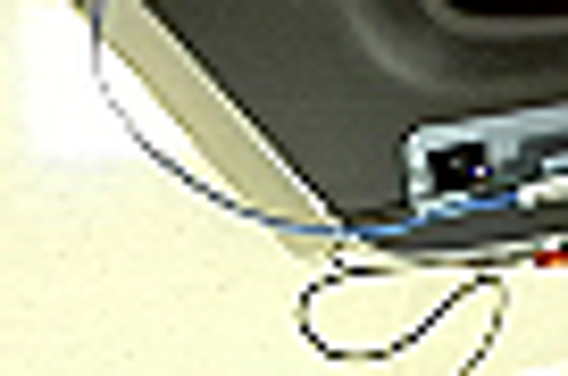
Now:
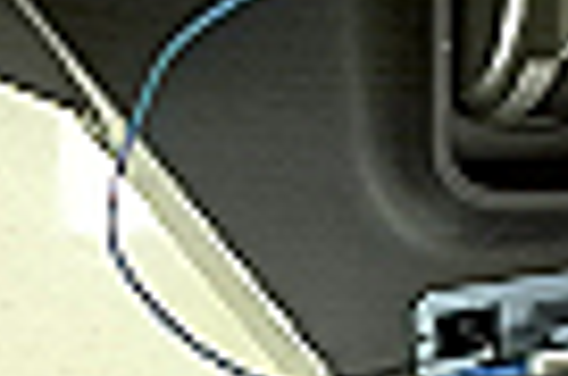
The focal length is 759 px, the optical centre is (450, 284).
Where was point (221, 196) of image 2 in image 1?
[204, 29]
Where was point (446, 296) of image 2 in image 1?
[437, 129]
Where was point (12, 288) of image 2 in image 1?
[1, 176]
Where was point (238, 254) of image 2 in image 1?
[229, 94]
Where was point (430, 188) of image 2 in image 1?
[415, 19]
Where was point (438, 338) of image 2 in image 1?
[430, 172]
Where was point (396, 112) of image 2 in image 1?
out of view
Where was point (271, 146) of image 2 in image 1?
out of view
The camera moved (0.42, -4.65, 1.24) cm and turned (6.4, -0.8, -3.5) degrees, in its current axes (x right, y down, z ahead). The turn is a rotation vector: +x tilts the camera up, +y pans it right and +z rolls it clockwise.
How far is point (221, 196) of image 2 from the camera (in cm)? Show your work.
In image 1: (204, 29)
Lens distortion: small
Corrected for the turn = (204, 29) rotated by (-6.4, 0.8, 3.5) degrees = (236, 108)
Parallax in y = 108 - 196 = -88 px
Pixels from centre = 108 - 284 = -176 px
Depth = (focal length * move down - pixels from centre * move ahead) / parallax = (759 * (-4.65) - (-176) * 1.24) / (-88) = (-3529.35 - (-218.24)) / (-88) = -3311.11 / (-88) = 37.6 cm
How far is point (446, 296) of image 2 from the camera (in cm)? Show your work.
In image 1: (437, 129)
Lens distortion: small
Corrected for the turn = (437, 129) rotated by (-6.4, 0.8, 3.5) degrees = (454, 215)
Parallax in y = 215 - 296 = -81 px
Pixels from centre = 215 - 284 = -69 px
Depth = (focal length * move down - pixels from centre * move ahead) / parallax = (759 * (-4.65) - (-69) * 1.24) / (-81) = (-3529.35 - (-85.56)) / (-81) = -3443.79 / (-81) = 42.5 cm
